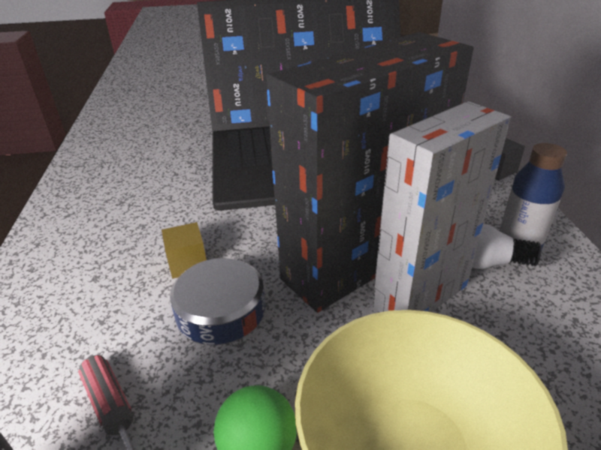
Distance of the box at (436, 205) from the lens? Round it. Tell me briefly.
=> Approximately 36 centimetres.
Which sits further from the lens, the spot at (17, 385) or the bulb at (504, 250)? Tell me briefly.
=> Farther: the bulb at (504, 250)
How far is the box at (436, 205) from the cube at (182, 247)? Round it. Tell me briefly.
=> Around 25 centimetres.
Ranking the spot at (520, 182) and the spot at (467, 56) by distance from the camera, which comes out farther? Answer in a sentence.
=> The spot at (520, 182) is more distant.
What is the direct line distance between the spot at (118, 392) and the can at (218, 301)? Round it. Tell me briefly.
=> 11 centimetres or so.
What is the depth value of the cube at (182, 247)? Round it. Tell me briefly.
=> Roughly 47 centimetres.
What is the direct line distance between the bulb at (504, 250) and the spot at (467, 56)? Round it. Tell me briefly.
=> Just about 19 centimetres.
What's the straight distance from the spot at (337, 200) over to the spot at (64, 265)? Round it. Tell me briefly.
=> Around 32 centimetres.
